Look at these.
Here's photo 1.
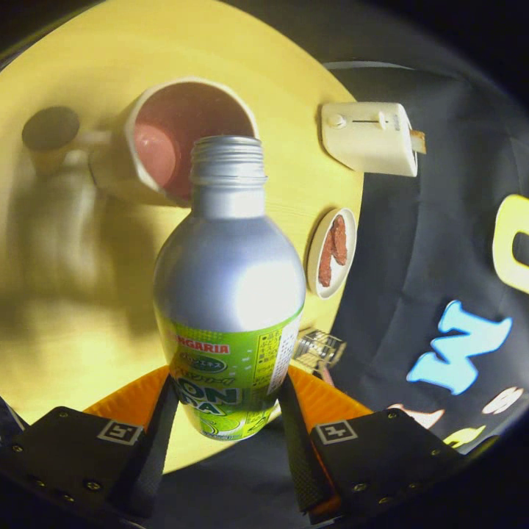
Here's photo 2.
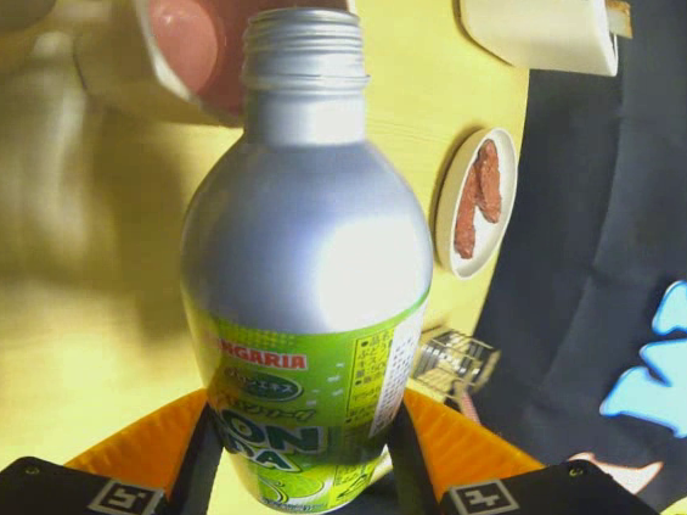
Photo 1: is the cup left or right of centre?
left
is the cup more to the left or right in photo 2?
left
